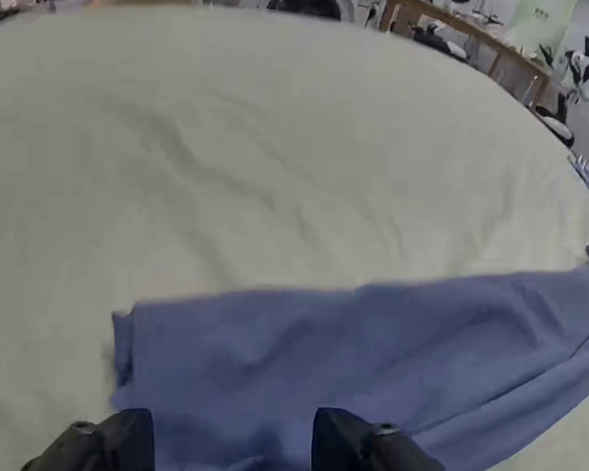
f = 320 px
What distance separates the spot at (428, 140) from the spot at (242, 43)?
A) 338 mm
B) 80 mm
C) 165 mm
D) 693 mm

A) 338 mm

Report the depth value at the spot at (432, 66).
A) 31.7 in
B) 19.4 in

A) 31.7 in

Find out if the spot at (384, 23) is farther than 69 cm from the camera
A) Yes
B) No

A) Yes

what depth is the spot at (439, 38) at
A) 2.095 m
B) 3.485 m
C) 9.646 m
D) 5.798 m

B) 3.485 m

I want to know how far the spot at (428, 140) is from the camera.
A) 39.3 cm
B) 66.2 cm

A) 39.3 cm

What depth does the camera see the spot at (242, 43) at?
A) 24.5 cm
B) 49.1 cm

B) 49.1 cm

